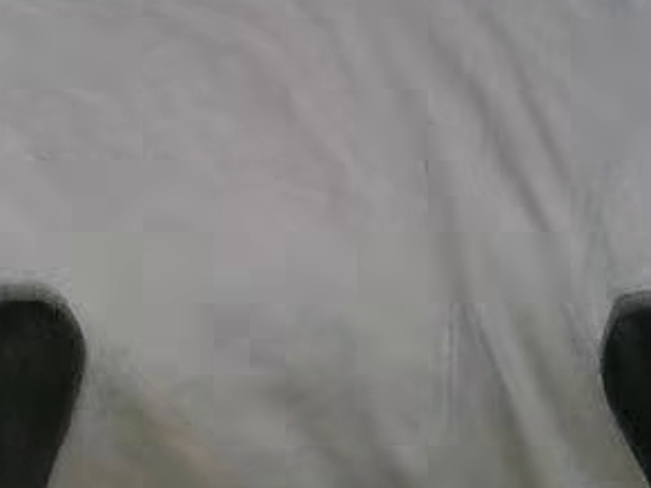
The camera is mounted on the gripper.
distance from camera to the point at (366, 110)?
About 0.57 m from the camera.
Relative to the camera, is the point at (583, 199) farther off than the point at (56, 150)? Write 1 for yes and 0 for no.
0
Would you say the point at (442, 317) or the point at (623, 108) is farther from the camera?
The point at (623, 108) is further.
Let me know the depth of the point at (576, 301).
That's 0.44 m.
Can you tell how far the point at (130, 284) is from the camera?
0.48 m.
